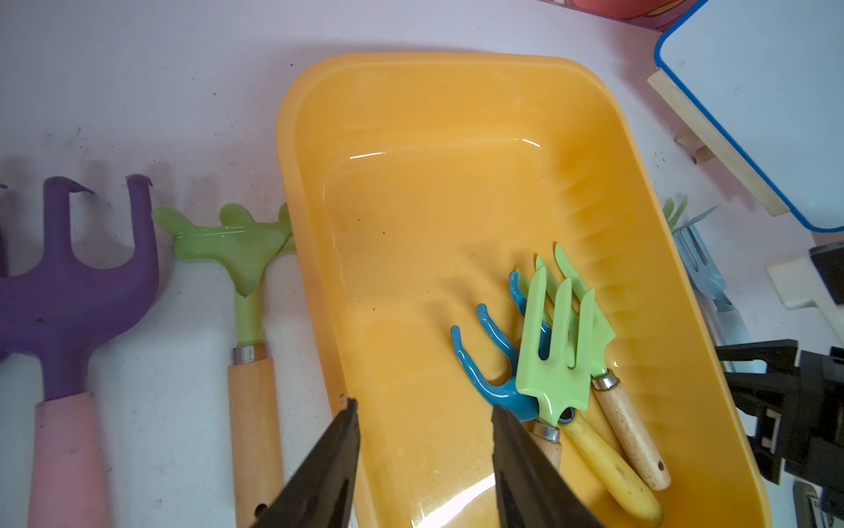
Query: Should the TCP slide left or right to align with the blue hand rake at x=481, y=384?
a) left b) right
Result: b) right
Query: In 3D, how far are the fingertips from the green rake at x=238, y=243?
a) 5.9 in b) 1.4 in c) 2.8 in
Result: a) 5.9 in
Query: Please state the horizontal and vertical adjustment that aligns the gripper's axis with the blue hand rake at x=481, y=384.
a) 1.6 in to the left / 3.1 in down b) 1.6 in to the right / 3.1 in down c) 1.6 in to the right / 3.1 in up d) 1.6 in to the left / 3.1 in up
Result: b) 1.6 in to the right / 3.1 in down
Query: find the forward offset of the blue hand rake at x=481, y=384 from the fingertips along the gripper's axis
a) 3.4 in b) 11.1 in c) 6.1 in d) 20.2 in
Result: a) 3.4 in
